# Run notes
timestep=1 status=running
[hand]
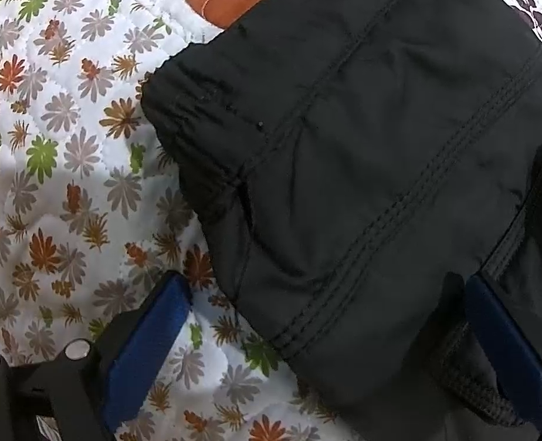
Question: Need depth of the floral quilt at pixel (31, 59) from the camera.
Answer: 10.1 cm.

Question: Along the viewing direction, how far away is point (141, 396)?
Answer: 8.0 cm.

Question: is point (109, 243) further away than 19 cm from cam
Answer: No.

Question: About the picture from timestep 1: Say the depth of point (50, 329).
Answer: 9.9 cm.

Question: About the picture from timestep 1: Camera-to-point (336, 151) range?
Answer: 8.8 cm.

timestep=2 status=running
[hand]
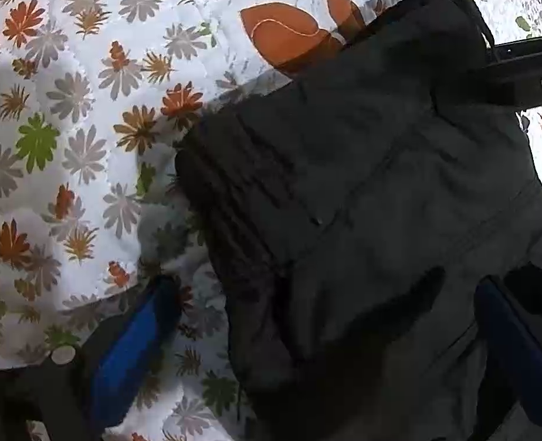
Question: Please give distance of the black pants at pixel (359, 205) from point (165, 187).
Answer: 5.6 cm.

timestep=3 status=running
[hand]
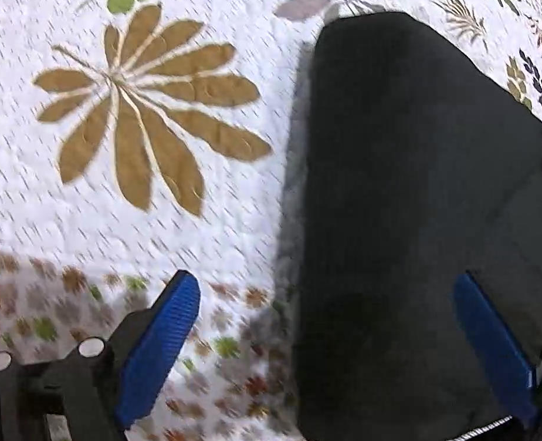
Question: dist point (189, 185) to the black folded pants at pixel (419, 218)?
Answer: 11.2 cm.

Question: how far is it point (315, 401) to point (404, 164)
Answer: 12.4 cm.

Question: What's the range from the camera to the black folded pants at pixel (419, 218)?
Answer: 15.5 cm.

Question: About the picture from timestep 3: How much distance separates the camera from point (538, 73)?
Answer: 35.7 cm.

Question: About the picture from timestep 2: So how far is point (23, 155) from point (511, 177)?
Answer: 17.4 cm.

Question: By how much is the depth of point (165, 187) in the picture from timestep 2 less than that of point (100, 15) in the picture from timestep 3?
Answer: 6.8 cm.

